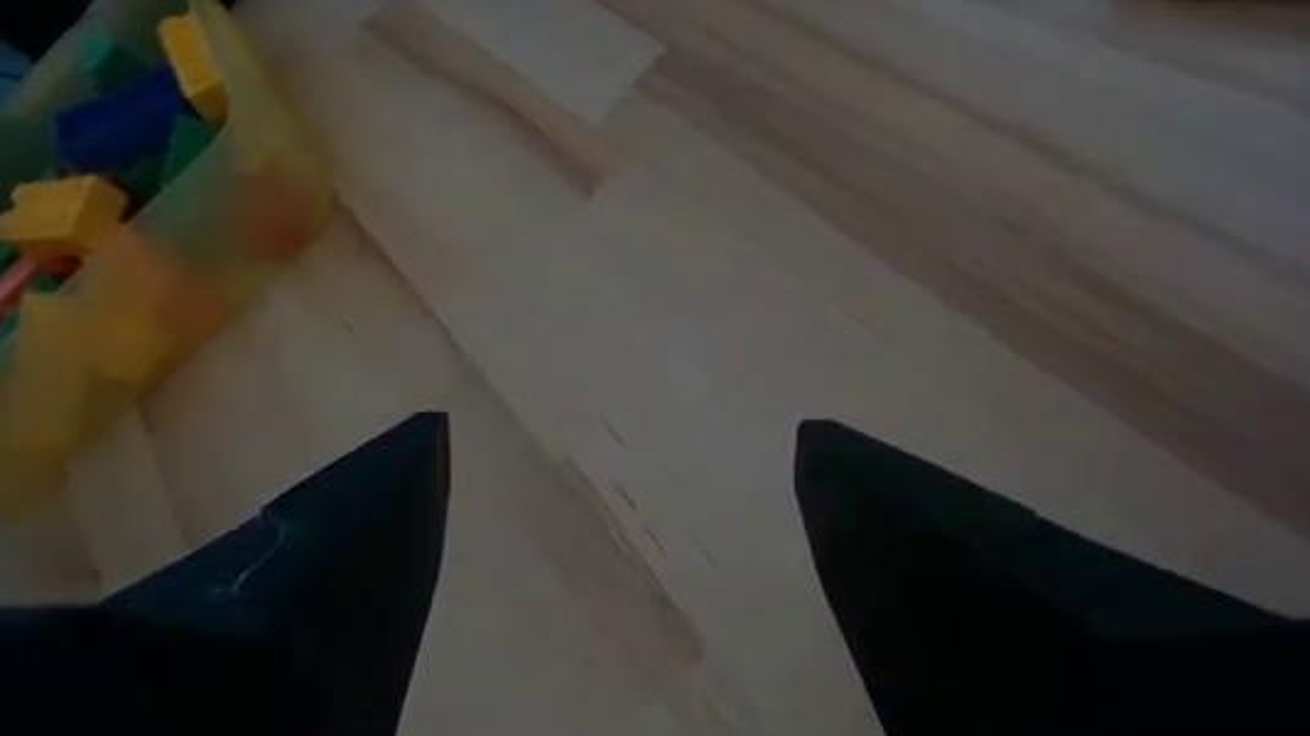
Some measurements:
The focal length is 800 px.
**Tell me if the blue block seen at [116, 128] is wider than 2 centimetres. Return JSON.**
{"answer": true}

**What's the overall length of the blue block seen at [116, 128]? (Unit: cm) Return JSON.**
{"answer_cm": 6.4}

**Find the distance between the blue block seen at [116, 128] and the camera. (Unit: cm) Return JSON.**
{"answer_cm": 37.5}

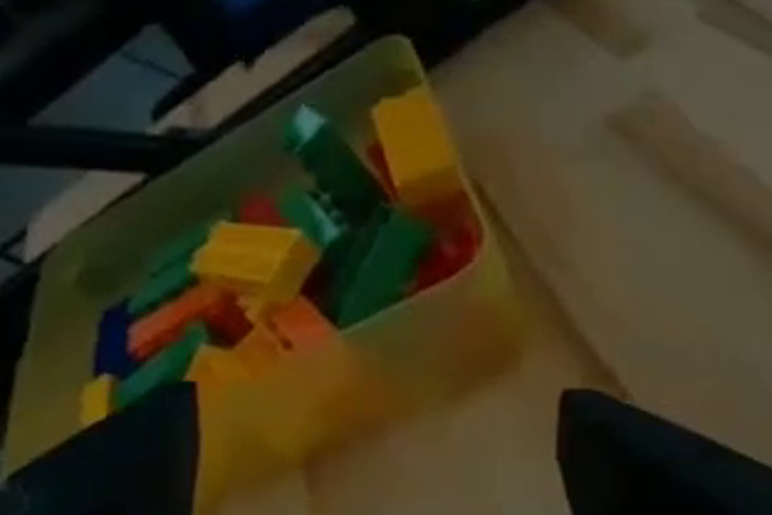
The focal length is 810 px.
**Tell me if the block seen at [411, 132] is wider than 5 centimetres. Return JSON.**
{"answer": false}

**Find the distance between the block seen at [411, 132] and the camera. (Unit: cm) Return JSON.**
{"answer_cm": 39.3}

